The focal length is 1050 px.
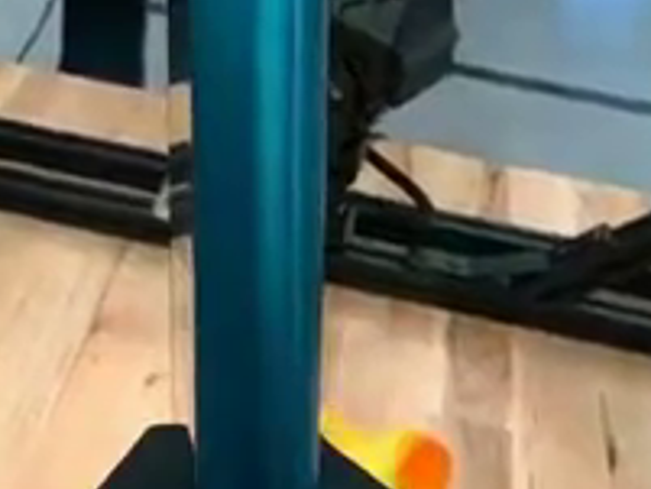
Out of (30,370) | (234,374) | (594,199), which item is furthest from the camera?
(594,199)

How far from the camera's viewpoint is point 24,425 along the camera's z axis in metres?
0.476

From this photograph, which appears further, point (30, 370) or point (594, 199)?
point (594, 199)

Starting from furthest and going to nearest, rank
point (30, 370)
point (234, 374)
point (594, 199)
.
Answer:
point (594, 199), point (30, 370), point (234, 374)

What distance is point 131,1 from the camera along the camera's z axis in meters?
0.874

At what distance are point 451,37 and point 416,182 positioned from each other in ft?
0.419

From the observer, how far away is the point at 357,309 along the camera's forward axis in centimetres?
59.6

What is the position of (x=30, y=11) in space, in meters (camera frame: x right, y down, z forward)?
(-0.694, -0.548, 2.411)

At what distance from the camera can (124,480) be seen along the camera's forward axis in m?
0.090

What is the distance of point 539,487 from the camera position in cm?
51.2

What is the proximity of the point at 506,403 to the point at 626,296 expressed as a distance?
11.4 cm

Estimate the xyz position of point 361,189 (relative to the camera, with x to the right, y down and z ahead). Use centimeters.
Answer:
(1.9, -3.4, 67.7)

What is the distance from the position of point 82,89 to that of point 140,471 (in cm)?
67.5

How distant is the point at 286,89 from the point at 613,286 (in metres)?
0.578

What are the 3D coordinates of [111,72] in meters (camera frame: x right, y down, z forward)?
(-0.189, -0.150, 0.909)

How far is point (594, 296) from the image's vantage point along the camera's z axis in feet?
2.022

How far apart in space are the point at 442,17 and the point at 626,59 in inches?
87.85

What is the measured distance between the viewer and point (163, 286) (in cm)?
58.0

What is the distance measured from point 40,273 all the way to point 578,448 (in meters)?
0.294

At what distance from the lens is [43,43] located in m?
2.280

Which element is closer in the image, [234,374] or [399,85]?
[234,374]

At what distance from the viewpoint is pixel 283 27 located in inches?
2.89

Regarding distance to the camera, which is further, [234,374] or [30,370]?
[30,370]
